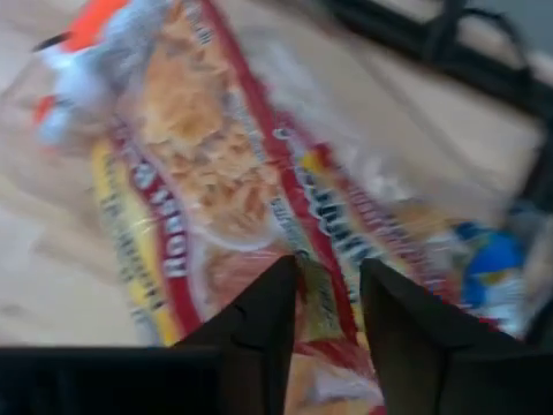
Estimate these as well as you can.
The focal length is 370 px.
* **depth of the spot at pixel x=12, y=220:** 296 millimetres
* **depth of the spot at pixel x=180, y=229:** 132 millimetres
* **depth of the spot at pixel x=199, y=210:** 128 millimetres
* **depth of the spot at pixel x=267, y=39:** 280 millimetres
* **depth of the spot at pixel x=209, y=240:** 128 millimetres
* **depth of the spot at pixel x=507, y=266:** 166 millimetres
